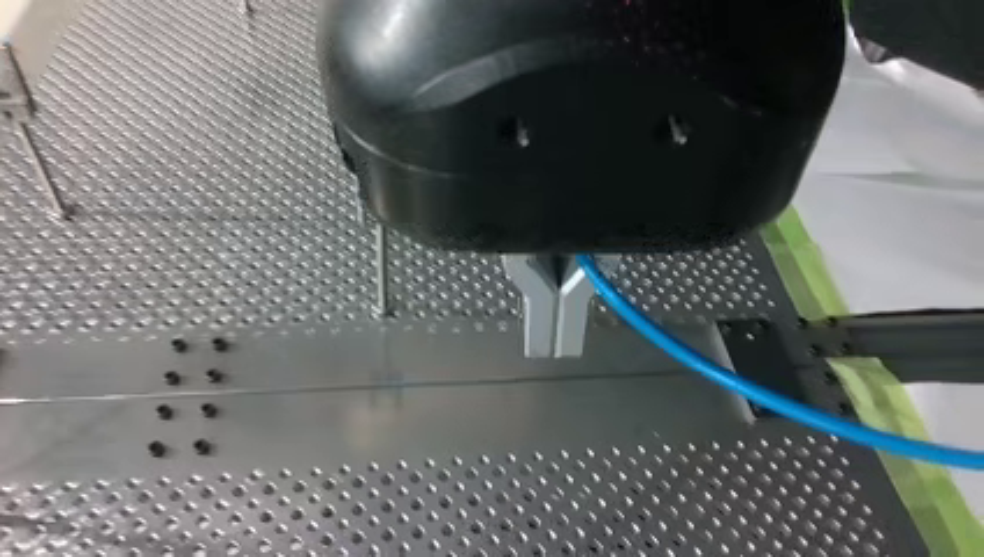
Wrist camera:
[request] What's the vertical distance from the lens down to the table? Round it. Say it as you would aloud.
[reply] Forty-seven centimetres.
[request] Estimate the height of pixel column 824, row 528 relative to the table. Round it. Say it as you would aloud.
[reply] Two centimetres.
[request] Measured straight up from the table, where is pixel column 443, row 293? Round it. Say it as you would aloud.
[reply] Zero centimetres.
